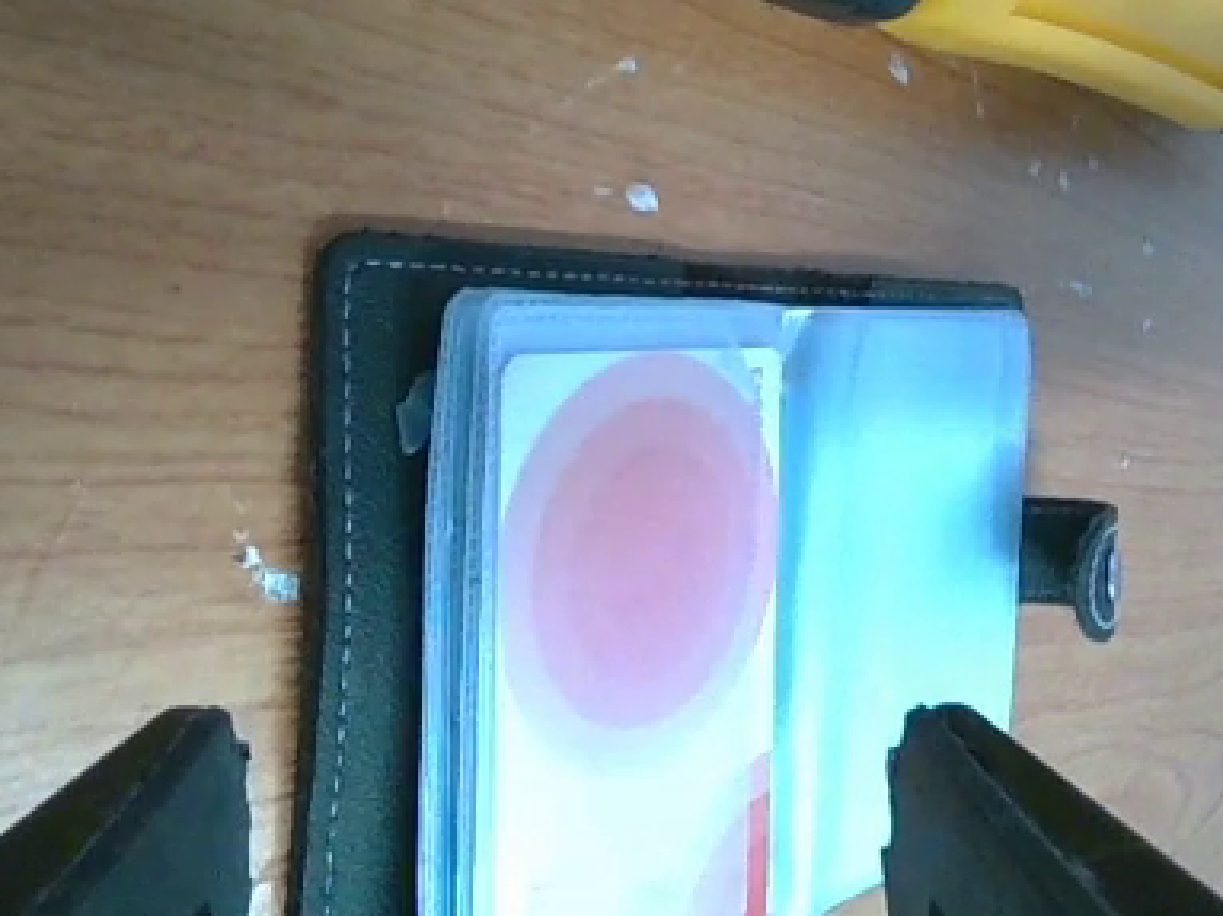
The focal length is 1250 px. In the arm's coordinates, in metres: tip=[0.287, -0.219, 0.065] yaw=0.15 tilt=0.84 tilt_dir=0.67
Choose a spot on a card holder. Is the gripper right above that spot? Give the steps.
Card holder: pixel (381, 285)
Spot straight below the gripper: (214, 637)
Error right in the picture ≈ 0.021 m
Error up in the picture ≈ 0.037 m
Picture right, in the arm's axes = (cos(yaw), sin(yaw)) = (cos(0.15), sin(0.15)) = (0.989, 0.149)
Picture up, in the arm's axes = (-sin(yaw), cos(yaw)) = (-0.149, 0.989)
Move = error right × picture right + error up × picture up = 0.021 × (0.989, 0.149) + 0.037 × (-0.149, 0.989) = (0.015, 0.040) m
New position = tip + move = (0.287, -0.219) + (0.015, 0.040) = (0.302, -0.179) m
Distance to move = √(0.015² + 0.040²) = 0.043 m
Lined up (within 0.02 m)? 0.043 ≥ 0.02, so no
